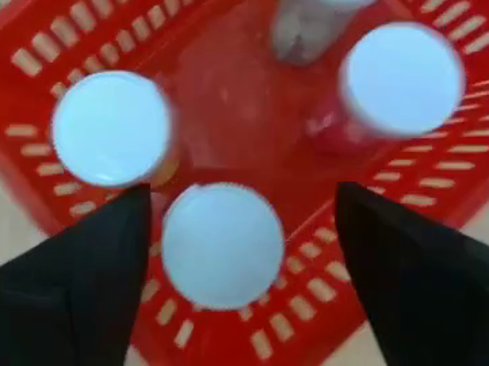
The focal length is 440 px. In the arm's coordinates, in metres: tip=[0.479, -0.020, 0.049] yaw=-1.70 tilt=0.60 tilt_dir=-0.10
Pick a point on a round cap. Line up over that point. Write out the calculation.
Round cap: pixel (224, 243)
Going straight down, the gripper lands at: (248, 203)
Offset right in the picture ~ -0.007 m
Offset up in the picture ~ -0.009 m
Picture right, in the arm's axes = (cos(yaw), sin(yaw)) = (cos(-1.70), sin(-1.70)) = (-0.129, -0.992)
Picture up, in the arm's axes = (-sin(yaw), cos(yaw)) = (0.992, -0.129)
Move = offset right * picture right + offset up * picture up = -0.007 * (-0.129, -0.992) + (-0.009) * (0.992, -0.129) = (-0.008, 0.008) m
Target = tip + move = (0.479, -0.020) + (-0.008, 0.008) = (0.471, -0.012) m
Distance to move = sqrt((-0.008)**2 + 0.008**2) = 0.011 m
Already lined up (within 0.02 m)? 0.011 < 0.02, so yes
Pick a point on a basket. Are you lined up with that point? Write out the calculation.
Basket: pixel (152, 6)
Going straight down, the gripper lands at: (248, 203)
Offset right in the picture ~ -0.030 m
Offset up in the picture ~ 0.069 m
Picture right, in the arm's axes = (cos(yaw), sin(yaw)) = (cos(-1.70), sin(-1.70)) = (-0.129, -0.992)
Picture up, in the arm's axes = (-sin(yaw), cos(yaw)) = (0.992, -0.129)
Move = offset right * picture right + offset up * picture up = -0.030 * (-0.129, -0.992) + 0.069 * (0.992, -0.129) = (0.072, 0.021) m
Target = tip + move = (0.479, -0.020) + (0.072, 0.021) = (0.551, 0.001) m
Distance to move = sqrt(0.072**2 + 0.021**2) = 0.075 m
Lined up (within 0.02 m)? 0.075 >= 0.02, so no
